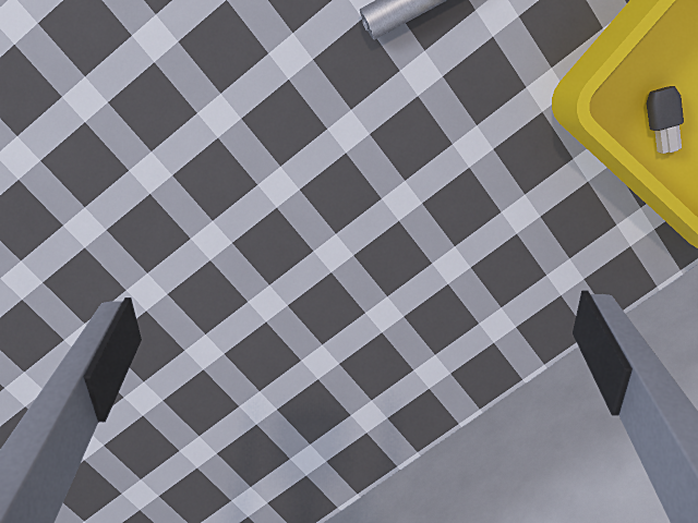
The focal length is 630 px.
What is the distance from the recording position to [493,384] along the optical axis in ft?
1.430

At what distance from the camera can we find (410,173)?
38.8 centimetres

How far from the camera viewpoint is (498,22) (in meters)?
0.365

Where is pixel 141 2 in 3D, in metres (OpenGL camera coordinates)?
(-0.116, 0.144, -0.350)

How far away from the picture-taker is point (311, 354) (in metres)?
0.421

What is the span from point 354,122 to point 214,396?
0.205 m

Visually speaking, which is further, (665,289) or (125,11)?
(665,289)

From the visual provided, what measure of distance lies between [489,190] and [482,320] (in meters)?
0.089

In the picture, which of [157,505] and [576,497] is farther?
[576,497]

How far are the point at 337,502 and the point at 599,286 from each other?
0.240 metres

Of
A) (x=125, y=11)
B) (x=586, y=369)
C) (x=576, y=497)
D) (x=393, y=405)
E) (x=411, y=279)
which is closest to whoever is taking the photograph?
(x=125, y=11)

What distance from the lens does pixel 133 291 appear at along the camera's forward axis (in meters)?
0.401

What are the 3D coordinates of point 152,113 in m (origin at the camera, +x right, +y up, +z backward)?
(-0.115, 0.087, -0.369)

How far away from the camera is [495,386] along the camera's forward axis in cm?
43.7

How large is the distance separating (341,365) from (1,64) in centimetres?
27.3

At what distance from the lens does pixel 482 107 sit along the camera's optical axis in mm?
379

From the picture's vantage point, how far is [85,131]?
0.369 meters
